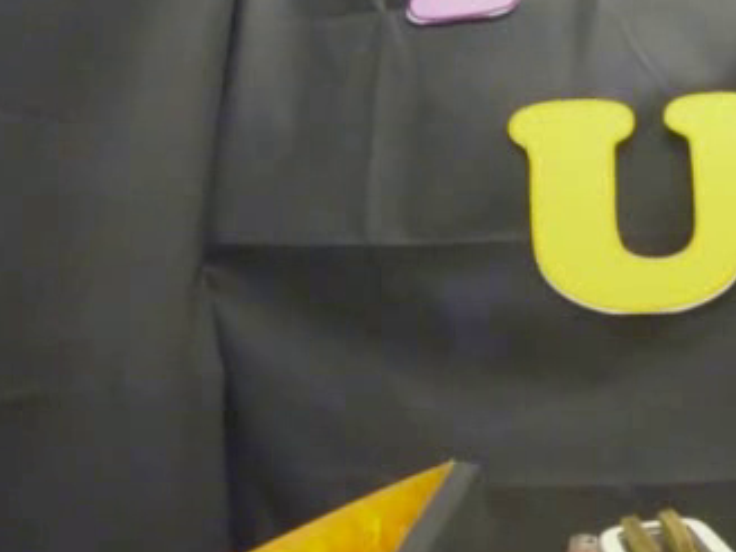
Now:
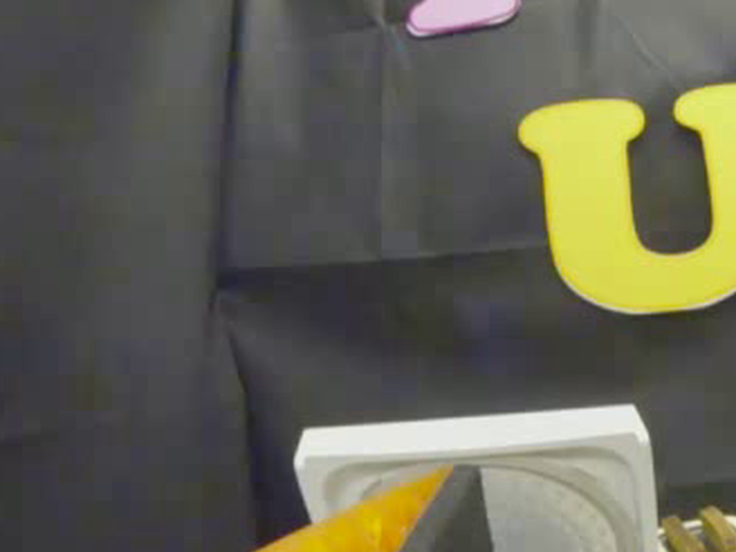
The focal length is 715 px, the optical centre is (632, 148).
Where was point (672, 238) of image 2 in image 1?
[653, 242]
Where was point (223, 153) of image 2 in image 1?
[218, 132]
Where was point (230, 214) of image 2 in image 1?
[220, 191]
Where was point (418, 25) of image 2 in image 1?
[417, 13]
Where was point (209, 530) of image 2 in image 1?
[185, 507]
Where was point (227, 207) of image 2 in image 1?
[219, 186]
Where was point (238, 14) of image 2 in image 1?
out of view
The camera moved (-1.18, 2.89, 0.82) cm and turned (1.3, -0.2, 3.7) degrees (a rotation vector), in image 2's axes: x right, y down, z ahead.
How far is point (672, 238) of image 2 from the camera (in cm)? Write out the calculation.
Match in image 1: (653, 242)
Lens distortion: too large to triangulate
Depth: about 100.1 cm
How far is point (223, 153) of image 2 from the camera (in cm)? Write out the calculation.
Match in image 1: (218, 132)
Lens distortion: too large to triangulate
Depth: about 110.7 cm
